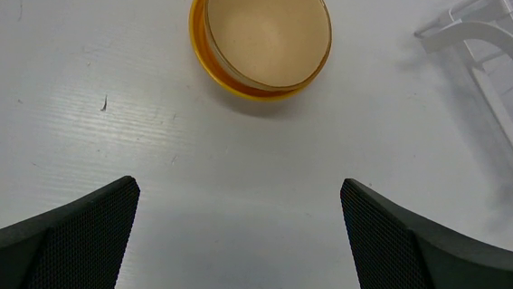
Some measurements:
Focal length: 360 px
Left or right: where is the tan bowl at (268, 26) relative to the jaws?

right

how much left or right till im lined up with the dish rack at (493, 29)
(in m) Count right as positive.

0.187

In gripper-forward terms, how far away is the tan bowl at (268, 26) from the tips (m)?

0.223

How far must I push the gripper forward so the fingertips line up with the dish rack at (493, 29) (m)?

0.156

